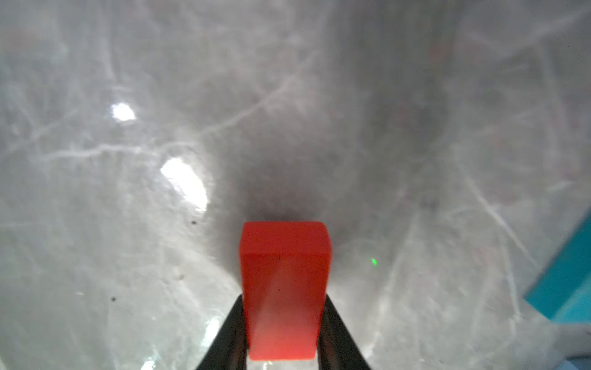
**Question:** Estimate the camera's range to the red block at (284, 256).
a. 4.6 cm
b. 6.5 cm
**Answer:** b. 6.5 cm

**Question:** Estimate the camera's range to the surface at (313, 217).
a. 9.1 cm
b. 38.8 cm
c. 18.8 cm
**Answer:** a. 9.1 cm

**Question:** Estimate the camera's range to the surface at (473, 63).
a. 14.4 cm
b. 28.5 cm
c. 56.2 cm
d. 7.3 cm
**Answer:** d. 7.3 cm

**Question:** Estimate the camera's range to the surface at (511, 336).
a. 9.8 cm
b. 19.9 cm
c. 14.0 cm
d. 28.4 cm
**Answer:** c. 14.0 cm

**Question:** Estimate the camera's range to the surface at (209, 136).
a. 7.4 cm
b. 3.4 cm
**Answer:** a. 7.4 cm

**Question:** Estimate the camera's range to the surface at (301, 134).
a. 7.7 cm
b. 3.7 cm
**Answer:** a. 7.7 cm

